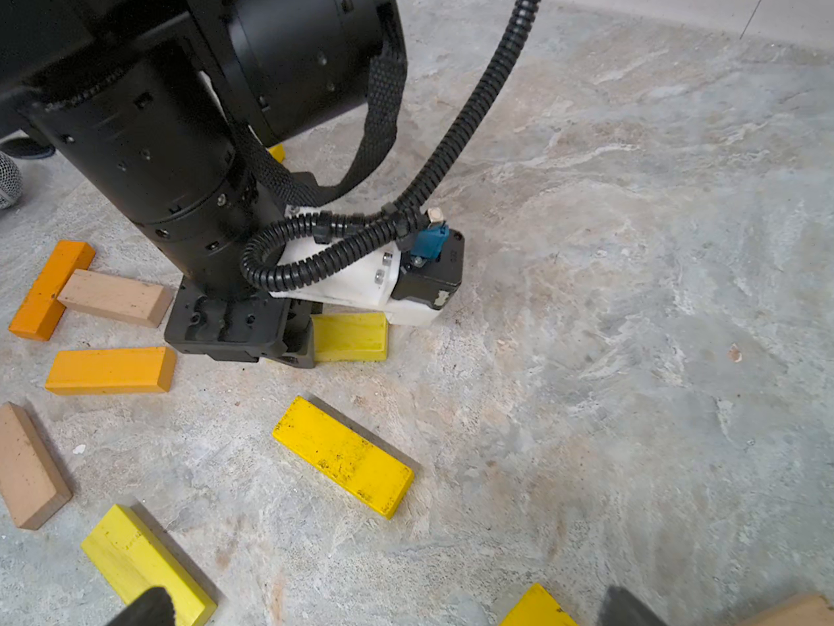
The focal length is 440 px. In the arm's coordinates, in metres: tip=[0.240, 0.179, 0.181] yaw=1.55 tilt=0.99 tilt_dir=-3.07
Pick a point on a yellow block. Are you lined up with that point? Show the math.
Yellow block: at (136, 565)
Spot straight below the gripper: (422, 620)
Gap right in the picture: about -0.169 m
Gap up in the picture: about 0.026 m
Picture right, in the arm's axes = (cos(yaw), sin(yaw)) = (cos(1.55), sin(1.55)) = (0.021, 1.000)
Picture up, in the arm's axes = (-sin(yaw), cos(yaw)) = (-1.000, 0.021)
Move = gap right * picture right + gap up * picture up = -0.169 * (0.021, 1.000) + 0.026 * (-1.000, 0.021) = (-0.030, -0.168) m
Target = tip + move = (0.240, 0.179) + (-0.030, -0.168) = (0.210, 0.011) m
Length of the move = sqrt((-0.030)^2 + (-0.168)^2) = 0.171 m
Lined up (within 0.02 m)? 0.171 >= 0.02, so no
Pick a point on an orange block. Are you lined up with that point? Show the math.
Orange block: at (35, 320)
Spot straight below the gripper: (422, 620)
Gap right in the picture: about -0.308 m
Gap up in the picture: about 0.198 m
Picture right, in the arm's axes = (cos(yaw), sin(yaw)) = (cos(1.55), sin(1.55)) = (0.021, 1.000)
Picture up, in the arm's axes = (-sin(yaw), cos(yaw)) = (-1.000, 0.021)
Move = gap right * picture right + gap up * picture up = -0.308 * (0.021, 1.000) + 0.198 * (-1.000, 0.021) = (-0.204, -0.304) m
Target = tip + move = (0.240, 0.179) + (-0.204, -0.304) = (0.036, -0.125) m
Length of the move = sqrt((-0.204)^2 + (-0.304)^2) = 0.366 m
Lined up (within 0.02 m)? 0.366 >= 0.02, so no
